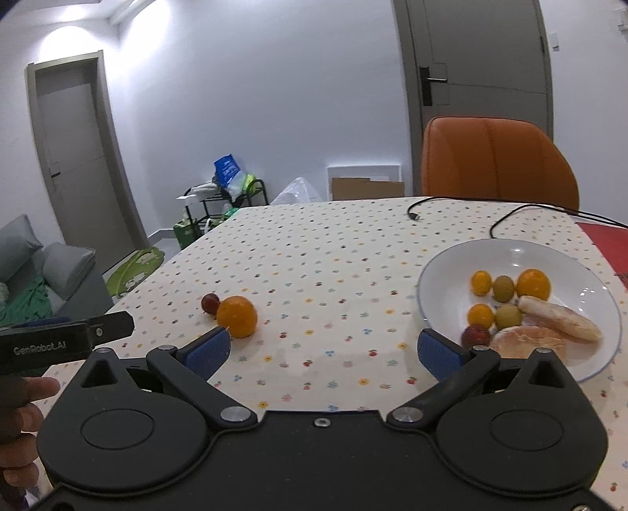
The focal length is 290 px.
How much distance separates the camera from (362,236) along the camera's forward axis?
1.422ft

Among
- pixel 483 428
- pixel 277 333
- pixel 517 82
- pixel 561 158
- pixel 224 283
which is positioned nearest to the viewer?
pixel 483 428

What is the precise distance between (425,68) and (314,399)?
65.57 inches

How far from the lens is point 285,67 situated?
4.952 feet

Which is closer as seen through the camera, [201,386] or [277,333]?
[201,386]

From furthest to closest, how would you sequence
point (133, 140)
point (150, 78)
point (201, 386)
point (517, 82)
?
point (133, 140) → point (150, 78) → point (517, 82) → point (201, 386)

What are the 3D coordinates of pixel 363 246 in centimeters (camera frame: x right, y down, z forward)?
(5.6, -1.9, 40.2)

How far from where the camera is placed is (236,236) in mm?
508

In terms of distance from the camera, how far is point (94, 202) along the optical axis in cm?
198.5

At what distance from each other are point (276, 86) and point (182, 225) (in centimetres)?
125.8

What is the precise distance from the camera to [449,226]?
42.0 cm

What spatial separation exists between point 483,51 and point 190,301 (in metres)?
1.743

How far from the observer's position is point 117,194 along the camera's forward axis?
2.206 metres

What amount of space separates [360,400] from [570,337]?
184 mm

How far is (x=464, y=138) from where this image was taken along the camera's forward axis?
583mm

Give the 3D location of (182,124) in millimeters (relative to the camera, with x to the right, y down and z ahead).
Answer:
(-1094, -1056, 1926)

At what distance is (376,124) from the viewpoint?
154.3 centimetres

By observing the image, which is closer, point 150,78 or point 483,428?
point 483,428

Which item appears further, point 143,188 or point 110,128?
point 143,188

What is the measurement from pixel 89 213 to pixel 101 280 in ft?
3.947

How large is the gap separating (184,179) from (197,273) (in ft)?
6.972

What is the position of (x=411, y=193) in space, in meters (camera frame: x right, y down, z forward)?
(0.526, -0.397, 1.671)

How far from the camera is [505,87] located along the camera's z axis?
3.818ft
